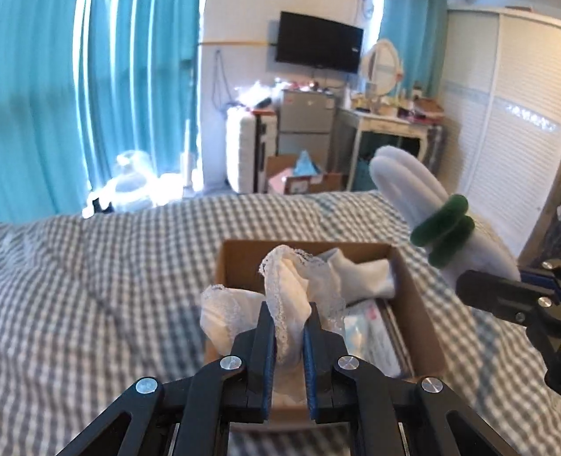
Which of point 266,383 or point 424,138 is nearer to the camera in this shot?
point 266,383

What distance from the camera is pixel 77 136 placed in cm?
145.8

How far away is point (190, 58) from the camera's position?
1689 mm

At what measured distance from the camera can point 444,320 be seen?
1.001ft

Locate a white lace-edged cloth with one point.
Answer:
(289, 298)

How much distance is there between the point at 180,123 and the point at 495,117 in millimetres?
2609

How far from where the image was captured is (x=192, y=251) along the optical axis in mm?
412

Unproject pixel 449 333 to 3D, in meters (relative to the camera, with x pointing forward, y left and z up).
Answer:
(0.286, -0.221, -0.135)

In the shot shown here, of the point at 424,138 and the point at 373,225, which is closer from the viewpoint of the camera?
the point at 373,225

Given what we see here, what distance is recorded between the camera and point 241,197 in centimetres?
52.9

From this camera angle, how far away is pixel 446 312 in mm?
314

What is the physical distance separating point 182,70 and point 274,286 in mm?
2142

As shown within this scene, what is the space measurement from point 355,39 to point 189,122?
58.96 inches

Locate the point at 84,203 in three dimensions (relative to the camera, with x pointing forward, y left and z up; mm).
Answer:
(1602, 1416, 194)

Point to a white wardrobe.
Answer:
(523,122)

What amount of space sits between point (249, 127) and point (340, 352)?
172.9 centimetres

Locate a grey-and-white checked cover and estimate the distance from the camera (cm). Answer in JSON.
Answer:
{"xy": [68, 298], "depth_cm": 29.2}

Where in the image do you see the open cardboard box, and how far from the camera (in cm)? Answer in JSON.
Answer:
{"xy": [417, 298], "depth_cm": 26.0}

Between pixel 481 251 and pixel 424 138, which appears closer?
pixel 481 251

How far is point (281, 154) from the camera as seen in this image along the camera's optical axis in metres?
1.843

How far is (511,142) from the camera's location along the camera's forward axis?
60.71 inches
